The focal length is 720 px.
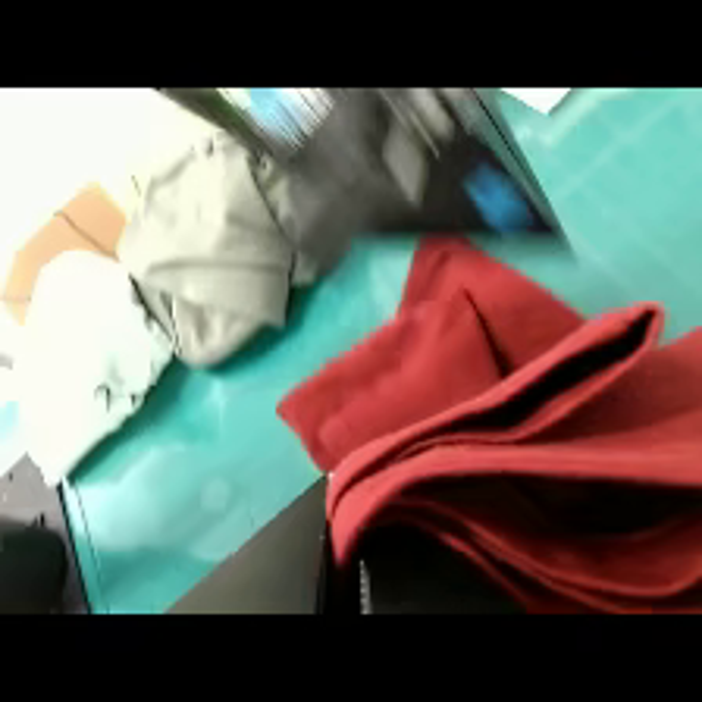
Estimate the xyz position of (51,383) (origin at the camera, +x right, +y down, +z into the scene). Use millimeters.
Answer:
(-230, -5, 656)

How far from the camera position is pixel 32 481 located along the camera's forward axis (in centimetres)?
73.6

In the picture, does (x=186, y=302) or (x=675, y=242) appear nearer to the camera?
(x=675, y=242)

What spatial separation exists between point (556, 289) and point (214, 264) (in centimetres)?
26.6

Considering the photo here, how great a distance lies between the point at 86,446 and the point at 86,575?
116 mm

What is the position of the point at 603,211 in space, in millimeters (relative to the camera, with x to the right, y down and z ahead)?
(200, -119, 482)

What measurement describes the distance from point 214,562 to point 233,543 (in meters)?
0.022

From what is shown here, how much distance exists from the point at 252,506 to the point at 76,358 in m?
0.209

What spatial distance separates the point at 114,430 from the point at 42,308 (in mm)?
133

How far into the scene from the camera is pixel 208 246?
588 mm

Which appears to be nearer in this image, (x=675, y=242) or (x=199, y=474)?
(x=675, y=242)

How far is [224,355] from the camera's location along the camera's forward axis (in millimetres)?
613

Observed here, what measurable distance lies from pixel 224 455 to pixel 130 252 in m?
0.210

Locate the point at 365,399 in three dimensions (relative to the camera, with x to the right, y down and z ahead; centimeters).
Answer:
(4.3, 0.7, 50.3)

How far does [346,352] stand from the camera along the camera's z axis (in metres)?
0.531

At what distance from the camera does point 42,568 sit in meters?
0.630

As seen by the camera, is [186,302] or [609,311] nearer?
[609,311]

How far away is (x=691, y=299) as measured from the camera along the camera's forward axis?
0.430m

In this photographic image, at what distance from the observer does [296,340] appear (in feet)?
1.977

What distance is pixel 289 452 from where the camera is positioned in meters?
0.565

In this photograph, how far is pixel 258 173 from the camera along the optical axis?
22.80 inches
